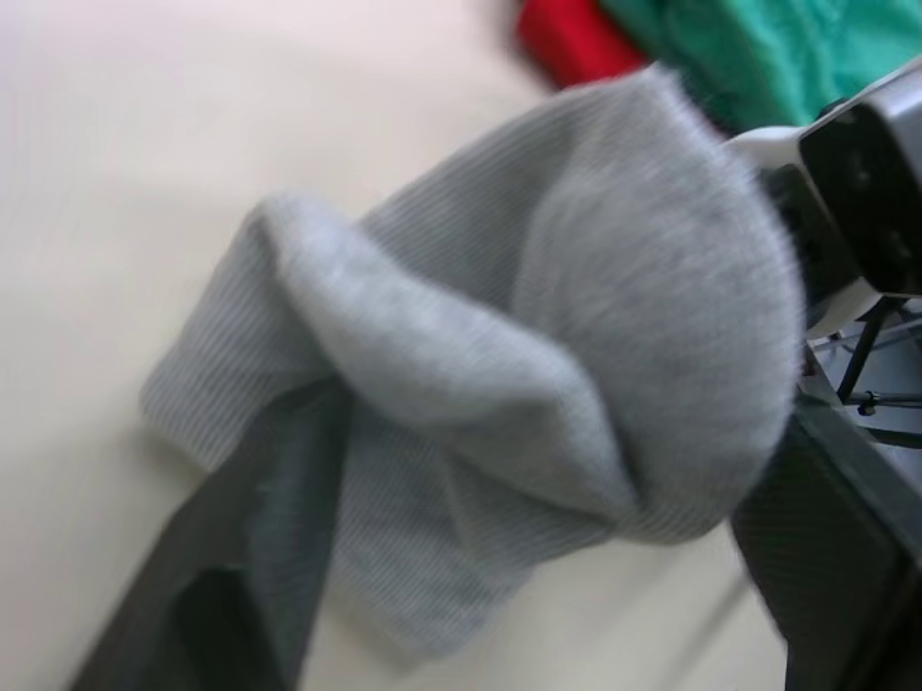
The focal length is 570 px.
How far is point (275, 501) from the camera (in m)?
0.063
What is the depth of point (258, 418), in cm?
7.6
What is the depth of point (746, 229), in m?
0.066
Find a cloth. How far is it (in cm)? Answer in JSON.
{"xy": [552, 324], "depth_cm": 7.8}
